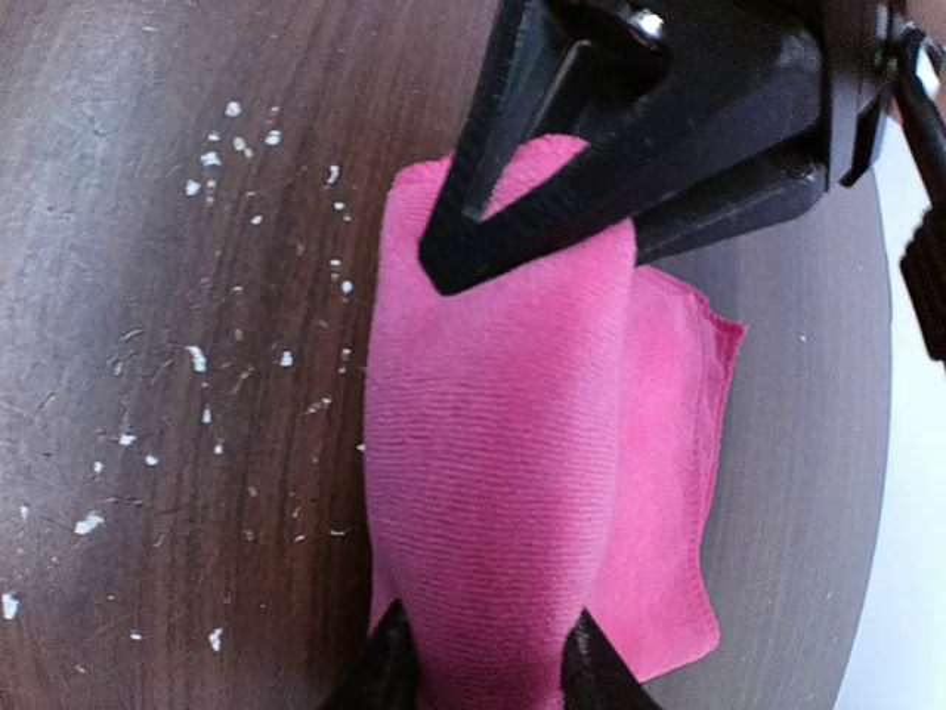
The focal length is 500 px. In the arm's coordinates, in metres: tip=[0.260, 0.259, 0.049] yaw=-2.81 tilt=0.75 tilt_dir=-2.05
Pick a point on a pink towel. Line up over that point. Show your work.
Pink towel: pixel (547, 403)
Where the gripper would land: (488, 620)
Gap right in the picture: about 0.000 m
Gap up in the picture: about 0.046 m
Picture right, in the arm's axes = (cos(yaw), sin(yaw)) = (cos(-2.81), sin(-2.81)) = (-0.946, -0.326)
Picture up, in the arm's axes = (-sin(yaw), cos(yaw)) = (0.326, -0.946)
Move = gap right * picture right + gap up * picture up = 0.000 * (-0.946, -0.326) + 0.046 * (0.326, -0.946) = (0.015, -0.044) m
Goal = tip + move = (0.260, 0.259) + (0.015, -0.044) = (0.275, 0.215) m
Length of the move = sqrt(0.015^2 + (-0.044)^2) = 0.046 m
Already lined up (within 0.02 m)? 0.046 >= 0.02, so no
